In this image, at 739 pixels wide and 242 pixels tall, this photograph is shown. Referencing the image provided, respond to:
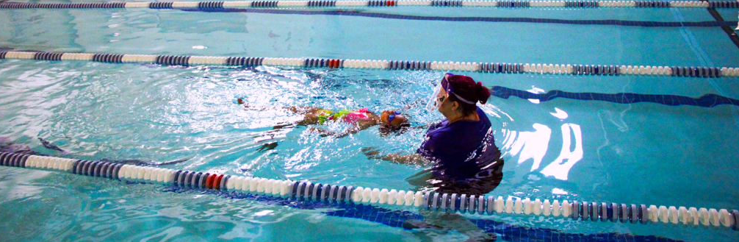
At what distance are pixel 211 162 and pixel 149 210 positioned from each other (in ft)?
1.73

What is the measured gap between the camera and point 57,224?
95.4 inches

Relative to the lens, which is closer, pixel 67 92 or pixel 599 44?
pixel 67 92

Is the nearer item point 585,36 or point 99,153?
point 99,153

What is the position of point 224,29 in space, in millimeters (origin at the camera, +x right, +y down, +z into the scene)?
(-1690, -1070, 5894)

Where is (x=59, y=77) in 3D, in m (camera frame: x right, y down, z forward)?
(-2.73, -0.38, 4.45)

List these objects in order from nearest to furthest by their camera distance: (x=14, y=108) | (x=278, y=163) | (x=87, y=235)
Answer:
(x=87, y=235), (x=278, y=163), (x=14, y=108)

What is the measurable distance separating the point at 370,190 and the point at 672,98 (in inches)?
102

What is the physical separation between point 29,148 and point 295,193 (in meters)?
1.91

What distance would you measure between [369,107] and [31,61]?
11.6 ft

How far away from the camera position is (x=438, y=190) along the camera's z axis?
2.51 metres

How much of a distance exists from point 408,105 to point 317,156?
88 cm

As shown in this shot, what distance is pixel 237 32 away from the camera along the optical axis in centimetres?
576

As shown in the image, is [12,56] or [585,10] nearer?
[12,56]

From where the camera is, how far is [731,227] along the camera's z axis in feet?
7.24

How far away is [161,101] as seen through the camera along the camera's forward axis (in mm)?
3806

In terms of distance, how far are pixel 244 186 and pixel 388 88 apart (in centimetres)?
171

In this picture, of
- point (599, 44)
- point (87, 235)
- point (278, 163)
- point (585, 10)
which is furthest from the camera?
point (585, 10)

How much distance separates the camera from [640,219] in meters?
2.30

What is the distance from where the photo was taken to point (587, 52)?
4693mm

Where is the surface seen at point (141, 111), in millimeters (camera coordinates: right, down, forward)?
(-1649, -69, 3655)

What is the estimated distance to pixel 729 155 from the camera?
2908mm

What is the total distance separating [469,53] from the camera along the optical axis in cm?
482
